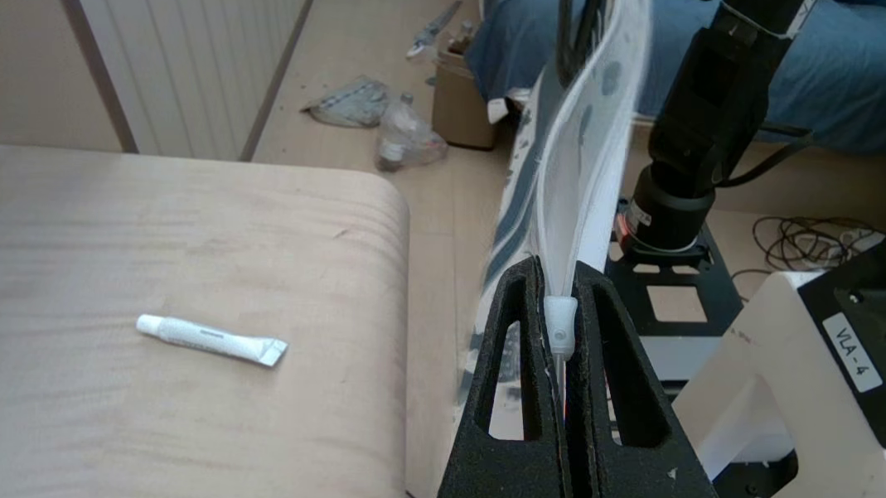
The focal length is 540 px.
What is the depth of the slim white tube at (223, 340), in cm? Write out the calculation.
Real span ≈ 7.5 cm
Opposite edges: (137, 321), (281, 354)
Span in the image = sqrt((281 - 137)^2 + (354 - 321)^2) = 148 px
Distance = focal length * real span / span in the image = 540 * 7.5 / 148 = 27.4 cm
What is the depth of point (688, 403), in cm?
40.1
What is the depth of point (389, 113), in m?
1.49
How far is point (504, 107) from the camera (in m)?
1.31
